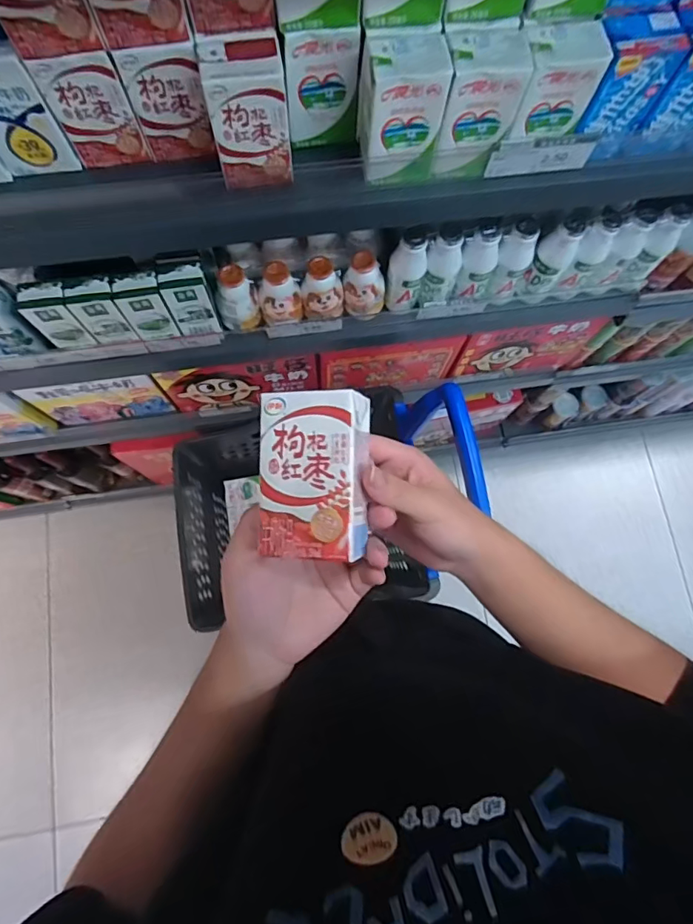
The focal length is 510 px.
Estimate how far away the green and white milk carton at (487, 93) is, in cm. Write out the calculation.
Edge pixels: (495, 28), (477, 175)
Physical span ≈ 13.1 cm
Apparent span = √((495 - 477)² + (175 - 28)²) = 148 px
Distance from the camera = focal length × physical span / apparent span = 510 × 13.1 / 148 = 45.1 cm
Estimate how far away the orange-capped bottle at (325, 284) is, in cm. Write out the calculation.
Edge pixels: (317, 256), (326, 320)
Physical span ≈ 8.7 cm
Apparent span = √((326 - 317)² + (320 - 256)²) = 65 px
Distance from the camera = focal length × physical span / apparent span = 510 × 8.7 / 65 = 68.3 cm
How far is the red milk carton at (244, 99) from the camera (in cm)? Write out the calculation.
Edge pixels: (236, 34), (257, 187)
Physical span ≈ 13.4 cm
Apparent span = √((257 - 236)² + (187 - 34)²) = 154 px
Distance from the camera = focal length × physical span / apparent span = 510 × 13.4 / 154 = 44.4 cm
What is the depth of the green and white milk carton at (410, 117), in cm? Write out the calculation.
Edge pixels: (406, 33), (401, 180)
Physical span ≈ 12.9 cm
Apparent span = √((406 - 401)² + (180 - 33)²) = 147 px
Distance from the camera = focal length × physical span / apparent span = 510 × 12.9 / 147 = 44.8 cm
